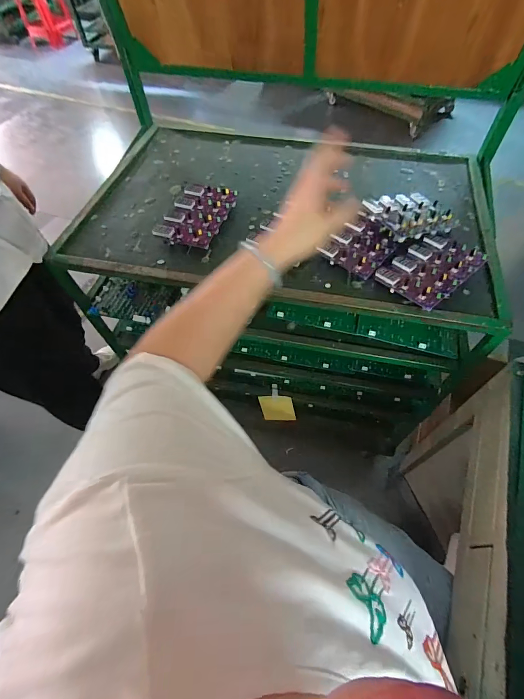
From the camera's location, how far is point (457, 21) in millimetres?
584

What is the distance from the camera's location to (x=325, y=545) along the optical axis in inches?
9.49

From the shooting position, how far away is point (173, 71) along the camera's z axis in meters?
0.80

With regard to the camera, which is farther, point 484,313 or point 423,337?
point 423,337

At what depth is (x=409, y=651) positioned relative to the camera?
0.23 m

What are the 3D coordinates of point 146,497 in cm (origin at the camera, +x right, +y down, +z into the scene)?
(-5.9, 7.7, 17.7)

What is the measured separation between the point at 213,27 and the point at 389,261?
60.9 cm

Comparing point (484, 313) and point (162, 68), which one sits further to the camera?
point (162, 68)

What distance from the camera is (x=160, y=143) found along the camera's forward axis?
870 millimetres

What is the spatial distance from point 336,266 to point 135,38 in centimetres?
67.5

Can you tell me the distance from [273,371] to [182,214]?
1.466 feet

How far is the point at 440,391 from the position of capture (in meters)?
0.75

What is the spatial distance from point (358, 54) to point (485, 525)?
873 millimetres

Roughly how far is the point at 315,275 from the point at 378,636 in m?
0.52

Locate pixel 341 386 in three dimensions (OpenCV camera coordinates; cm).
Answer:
(22.2, 10.1, 90.3)

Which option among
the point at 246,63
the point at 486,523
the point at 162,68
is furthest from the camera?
the point at 162,68

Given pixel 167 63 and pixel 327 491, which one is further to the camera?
pixel 167 63

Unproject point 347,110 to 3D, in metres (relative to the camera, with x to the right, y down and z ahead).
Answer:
(0.580, -1.585, 2.221)

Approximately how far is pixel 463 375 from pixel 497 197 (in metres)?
2.10

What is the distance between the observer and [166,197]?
2.522 feet

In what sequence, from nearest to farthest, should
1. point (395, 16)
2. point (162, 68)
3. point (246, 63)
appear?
1. point (395, 16)
2. point (246, 63)
3. point (162, 68)

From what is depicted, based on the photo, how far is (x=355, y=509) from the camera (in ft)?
1.80

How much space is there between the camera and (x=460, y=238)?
0.66 metres
